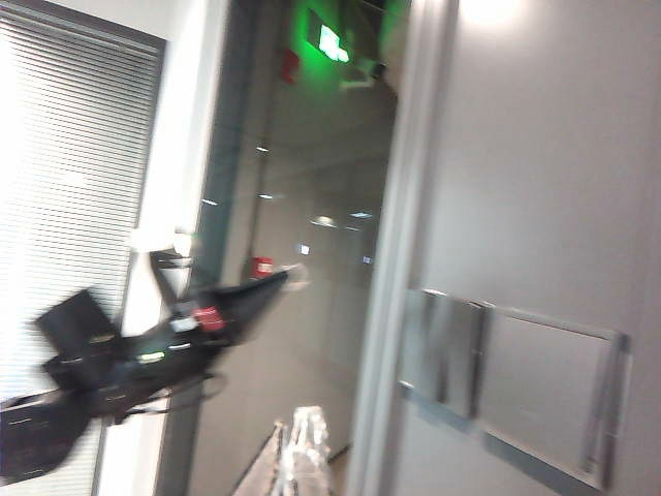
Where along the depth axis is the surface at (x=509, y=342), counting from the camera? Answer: 30.3cm
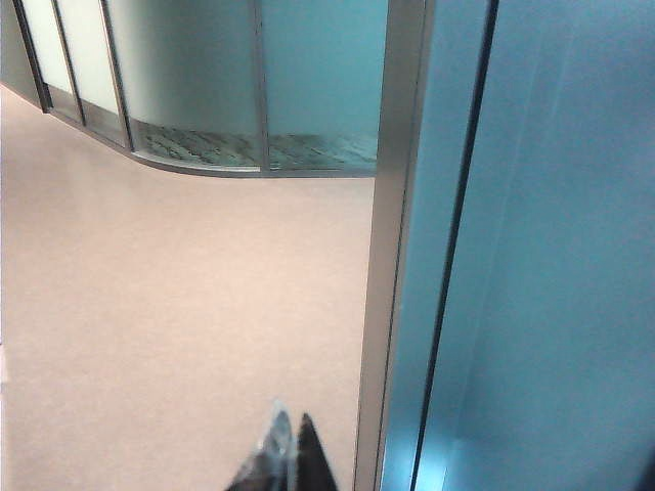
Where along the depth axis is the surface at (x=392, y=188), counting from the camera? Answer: 27.9cm
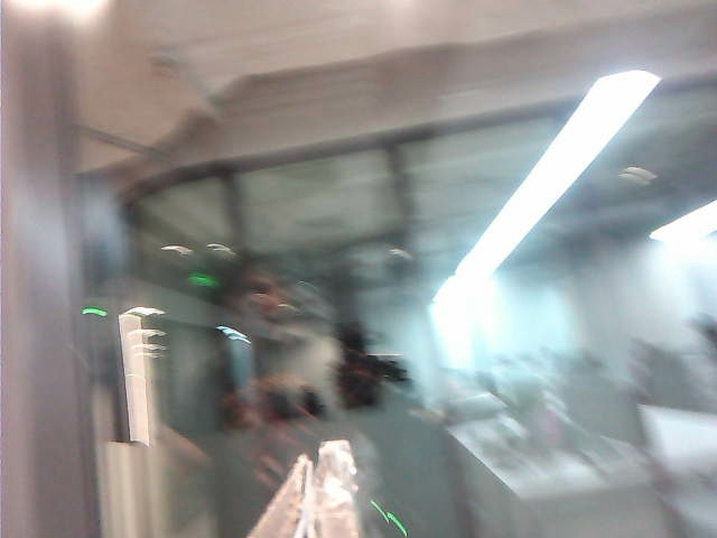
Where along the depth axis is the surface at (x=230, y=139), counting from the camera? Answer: 270.8cm
